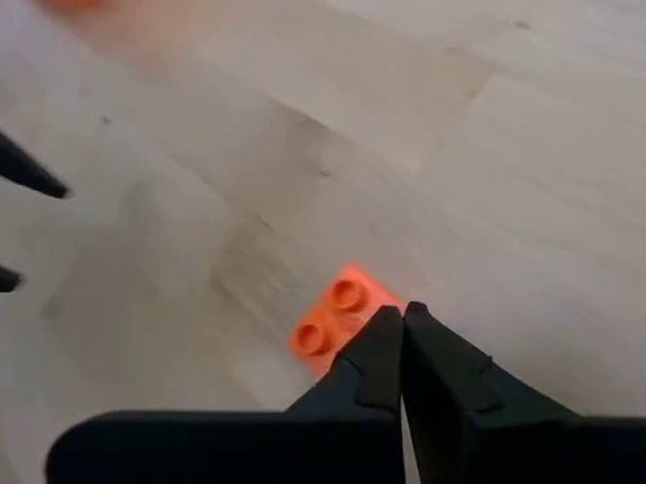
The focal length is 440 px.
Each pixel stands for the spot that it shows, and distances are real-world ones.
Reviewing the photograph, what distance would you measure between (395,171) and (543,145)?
0.162ft

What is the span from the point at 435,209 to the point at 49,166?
0.706 ft

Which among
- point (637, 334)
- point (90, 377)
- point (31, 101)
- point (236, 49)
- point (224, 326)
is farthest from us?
point (31, 101)

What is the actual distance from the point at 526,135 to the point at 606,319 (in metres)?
0.062

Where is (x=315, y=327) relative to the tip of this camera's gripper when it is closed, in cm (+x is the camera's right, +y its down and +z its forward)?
(-2.2, 0.6, 2.2)

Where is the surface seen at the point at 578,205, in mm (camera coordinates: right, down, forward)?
(76, -11, 123)

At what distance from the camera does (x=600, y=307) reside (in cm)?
11.3

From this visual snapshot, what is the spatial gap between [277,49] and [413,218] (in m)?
0.108

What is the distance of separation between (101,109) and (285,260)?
153 millimetres

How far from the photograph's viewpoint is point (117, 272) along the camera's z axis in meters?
0.200

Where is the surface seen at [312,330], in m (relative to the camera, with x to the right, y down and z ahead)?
(-0.003, 0.026, 0.131)

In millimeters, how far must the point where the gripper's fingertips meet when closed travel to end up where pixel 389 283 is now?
35

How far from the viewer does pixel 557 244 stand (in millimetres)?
123

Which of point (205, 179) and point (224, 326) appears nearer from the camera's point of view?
point (224, 326)

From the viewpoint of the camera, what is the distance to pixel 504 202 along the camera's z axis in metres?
0.134

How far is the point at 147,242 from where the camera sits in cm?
19.8

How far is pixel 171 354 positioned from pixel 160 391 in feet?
0.046

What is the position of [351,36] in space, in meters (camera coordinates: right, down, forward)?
(0.012, -0.086, 0.182)

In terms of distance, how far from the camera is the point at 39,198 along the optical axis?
0.798 feet

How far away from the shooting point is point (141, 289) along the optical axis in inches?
7.50

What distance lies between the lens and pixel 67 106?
0.259 metres

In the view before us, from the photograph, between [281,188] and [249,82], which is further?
[249,82]

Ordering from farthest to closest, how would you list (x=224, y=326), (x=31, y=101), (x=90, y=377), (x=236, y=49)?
(x=31, y=101), (x=236, y=49), (x=90, y=377), (x=224, y=326)

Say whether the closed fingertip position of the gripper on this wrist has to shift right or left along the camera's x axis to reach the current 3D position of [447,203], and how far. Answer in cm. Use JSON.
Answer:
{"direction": "right", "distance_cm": 2.1}

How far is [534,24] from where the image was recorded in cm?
14.7

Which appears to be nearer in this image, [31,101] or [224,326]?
[224,326]

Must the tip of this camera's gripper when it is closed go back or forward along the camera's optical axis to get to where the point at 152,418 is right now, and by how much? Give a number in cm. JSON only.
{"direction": "back", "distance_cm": 7.2}
